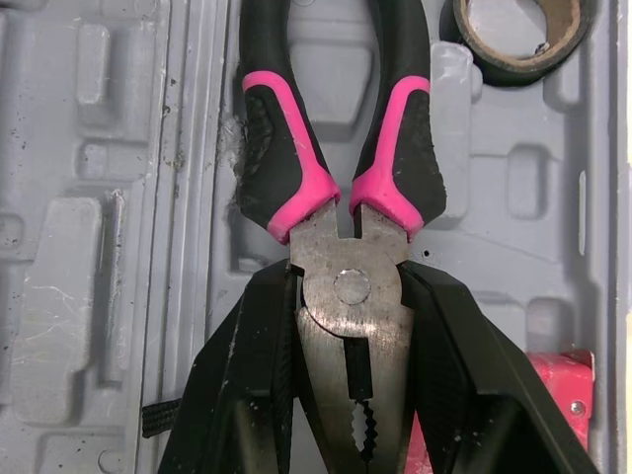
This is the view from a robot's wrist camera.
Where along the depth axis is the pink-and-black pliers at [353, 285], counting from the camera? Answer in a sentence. The pink-and-black pliers at [353, 285] sit about 8.1 cm away.
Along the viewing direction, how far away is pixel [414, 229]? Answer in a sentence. That's 8.6 cm.
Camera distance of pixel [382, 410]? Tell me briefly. 7.7 cm, roughly.
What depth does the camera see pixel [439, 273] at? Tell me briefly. About 8.3 cm.
